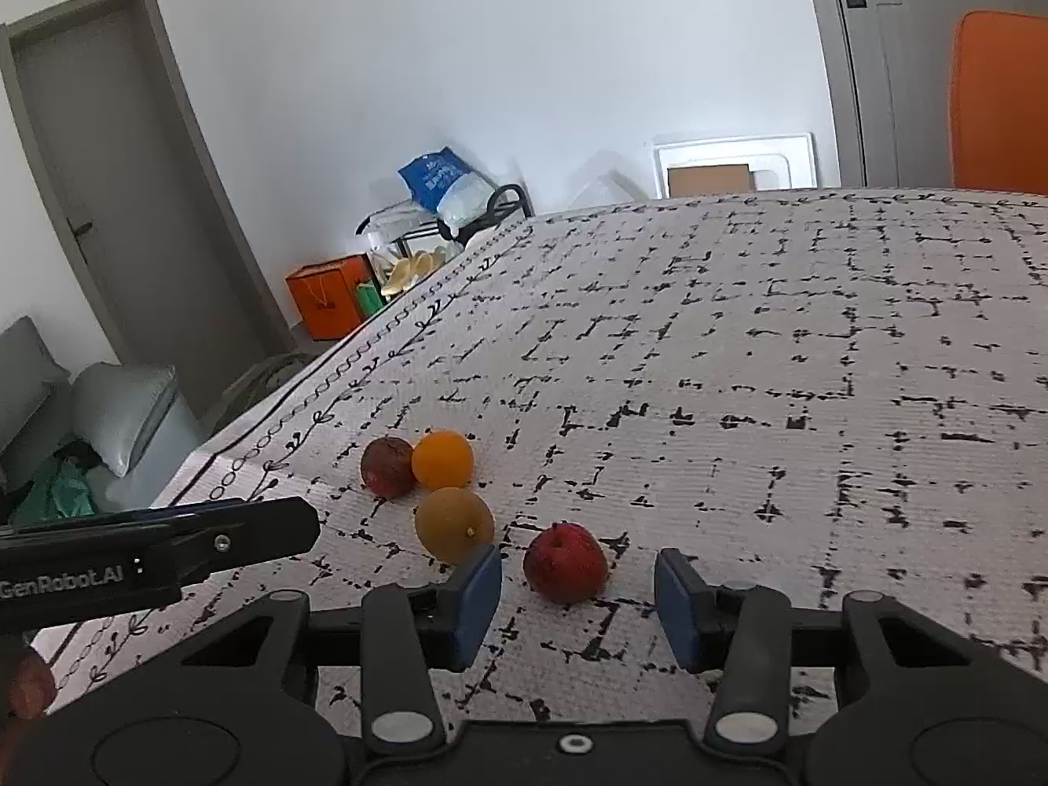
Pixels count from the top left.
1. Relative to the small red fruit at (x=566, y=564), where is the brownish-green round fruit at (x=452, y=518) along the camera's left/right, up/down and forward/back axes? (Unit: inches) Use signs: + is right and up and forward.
(-1.5, 0.4, 0.9)
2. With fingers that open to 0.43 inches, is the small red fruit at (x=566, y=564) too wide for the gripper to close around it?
Yes.
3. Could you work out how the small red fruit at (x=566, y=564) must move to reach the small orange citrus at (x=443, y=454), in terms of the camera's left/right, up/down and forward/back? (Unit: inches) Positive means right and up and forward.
(-1.9, 1.1, 2.4)
